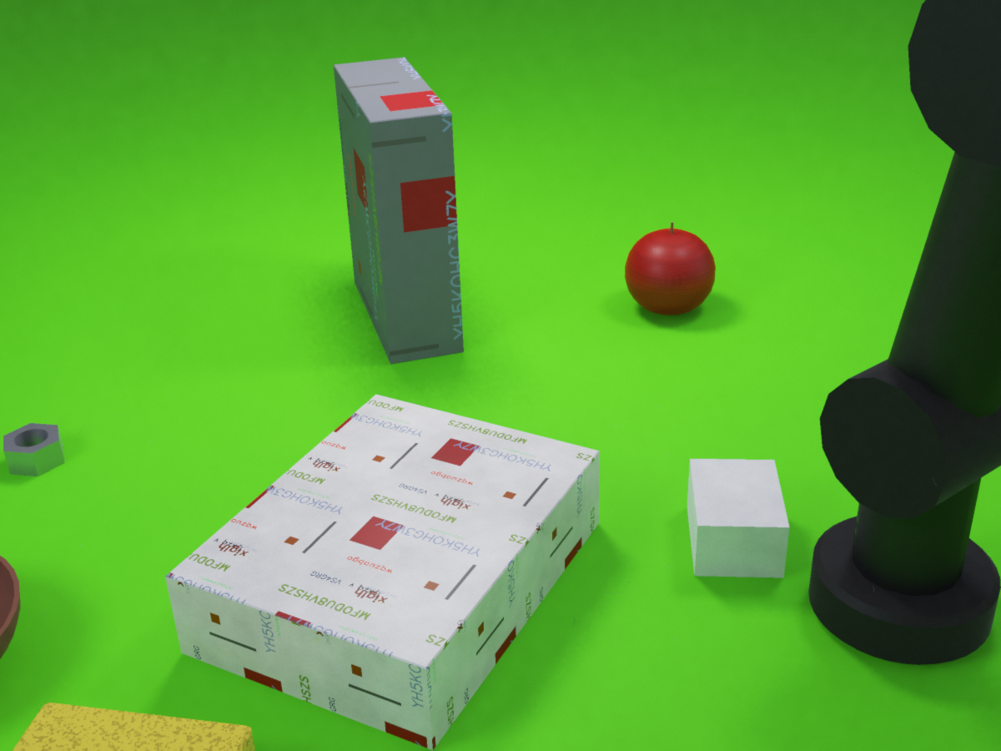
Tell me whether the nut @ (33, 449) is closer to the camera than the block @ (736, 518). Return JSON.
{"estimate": false}
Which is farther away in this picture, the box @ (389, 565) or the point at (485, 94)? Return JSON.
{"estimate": "point at (485, 94)"}
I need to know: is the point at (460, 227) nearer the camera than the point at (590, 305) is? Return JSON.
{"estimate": false}
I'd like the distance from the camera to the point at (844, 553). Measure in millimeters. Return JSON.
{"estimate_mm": 725}
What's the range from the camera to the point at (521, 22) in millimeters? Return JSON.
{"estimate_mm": 1997}
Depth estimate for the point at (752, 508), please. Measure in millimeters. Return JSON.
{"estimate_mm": 759}
